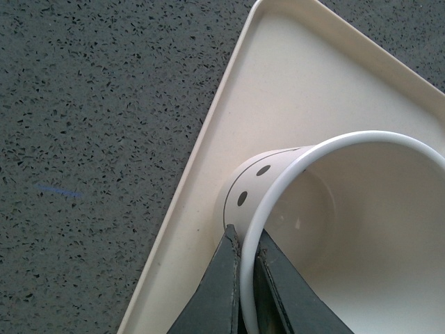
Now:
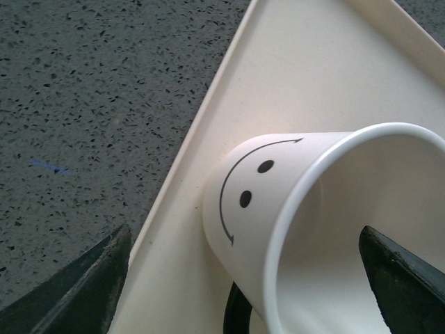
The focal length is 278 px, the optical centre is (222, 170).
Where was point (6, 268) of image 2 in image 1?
[33, 295]
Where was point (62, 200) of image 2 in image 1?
[79, 230]
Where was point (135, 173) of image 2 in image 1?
[142, 202]
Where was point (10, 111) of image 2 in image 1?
[33, 157]
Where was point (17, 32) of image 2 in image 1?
[37, 90]
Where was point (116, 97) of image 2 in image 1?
[122, 137]
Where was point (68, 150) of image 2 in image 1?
[83, 186]
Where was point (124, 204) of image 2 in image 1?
[134, 230]
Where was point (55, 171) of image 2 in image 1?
[73, 205]
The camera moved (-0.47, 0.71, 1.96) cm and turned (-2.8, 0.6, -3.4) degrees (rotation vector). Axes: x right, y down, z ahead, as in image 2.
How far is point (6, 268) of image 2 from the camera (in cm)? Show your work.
In image 1: (33, 295)
Lens distortion: small
Corrected for the turn = (33, 295) rotated by (2.8, -0.6, 3.4) degrees = (26, 269)
Shift in x = 26 - 6 = 20 px
Pixels from centre = 26 - 222 = -196 px
Depth = (focal length * move right - pixels from centre * move ahead) / shift = (278 * (-0.47) - (-196) * 1.96) / 20 = (-130.66 - (-384.16)) / 20 = 253.5 / 20 = 12.7 cm
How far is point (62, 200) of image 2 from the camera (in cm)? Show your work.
In image 1: (79, 230)
Lens distortion: small
Corrected for the turn = (79, 230) rotated by (2.8, -0.6, 3.4) degrees = (74, 208)
Shift in x = 74 - 62 = 12 px
Pixels from centre = 74 - 222 = -148 px
Depth = (focal length * move right - pixels from centre * move ahead) / shift = (278 * (-0.47) - (-148) * 1.96) / 12 = (-130.66 - (-290.08)) / 12 = 159.42 / 12 = 13.3 cm
